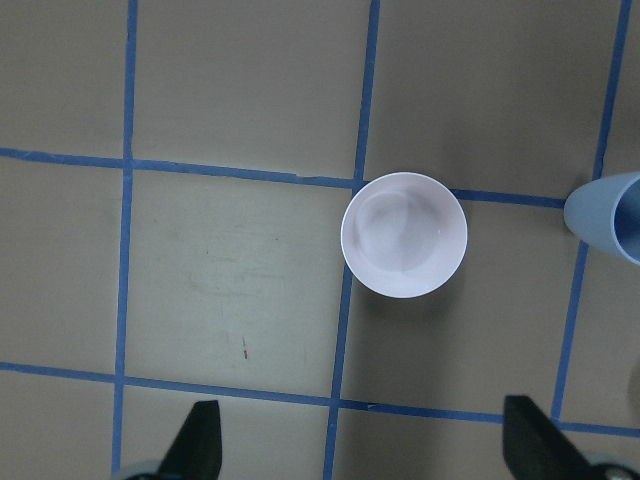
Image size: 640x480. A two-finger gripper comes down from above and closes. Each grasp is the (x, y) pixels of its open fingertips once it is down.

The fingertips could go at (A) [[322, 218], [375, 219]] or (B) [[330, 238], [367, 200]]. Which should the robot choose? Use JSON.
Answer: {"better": "A", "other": "slips"}

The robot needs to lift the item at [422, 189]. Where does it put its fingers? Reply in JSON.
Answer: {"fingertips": [[424, 215], [459, 190]]}

